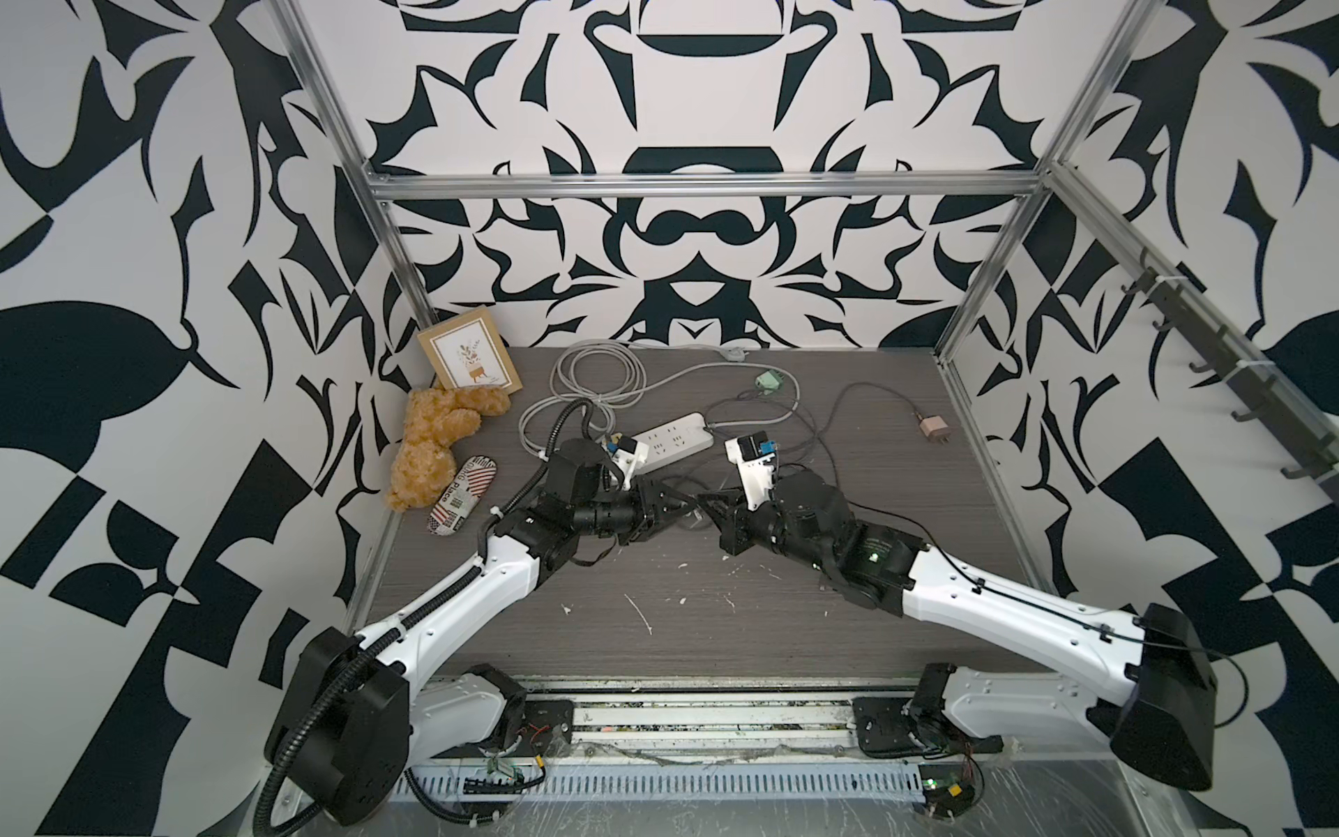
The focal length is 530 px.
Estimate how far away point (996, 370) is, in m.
1.10
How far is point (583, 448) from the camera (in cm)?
64.9
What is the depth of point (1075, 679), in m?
0.45
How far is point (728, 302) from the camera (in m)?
1.16
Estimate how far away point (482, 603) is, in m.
0.51
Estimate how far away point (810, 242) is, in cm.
106.0
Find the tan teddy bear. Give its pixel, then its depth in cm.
(437, 418), 99.1 cm
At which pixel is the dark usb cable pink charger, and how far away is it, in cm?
(823, 419), 111.4 cm
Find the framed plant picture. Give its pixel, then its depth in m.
(468, 351), 1.073 m
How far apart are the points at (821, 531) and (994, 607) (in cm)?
16.5
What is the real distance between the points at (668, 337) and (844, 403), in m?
0.42
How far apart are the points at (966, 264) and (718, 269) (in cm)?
50.8
